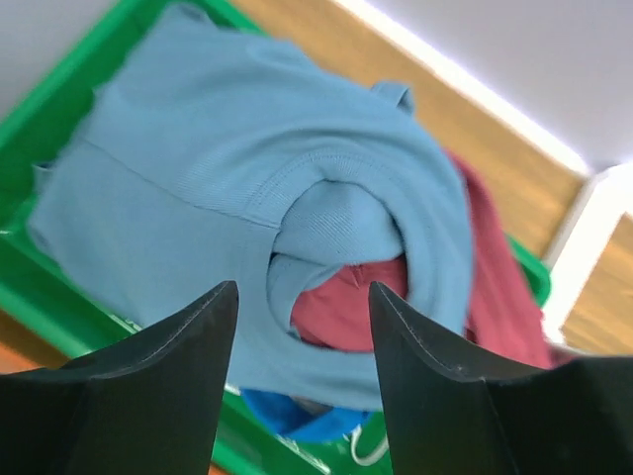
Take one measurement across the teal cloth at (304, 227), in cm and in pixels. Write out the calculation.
Physical size ≈ 28.2 cm
Endpoints: (94, 106), (464, 319)
Apparent size = √((464 - 94)² + (319 - 106)²) = 427 px
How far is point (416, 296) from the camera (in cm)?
23.4
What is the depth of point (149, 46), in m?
0.271
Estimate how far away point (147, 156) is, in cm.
23.2
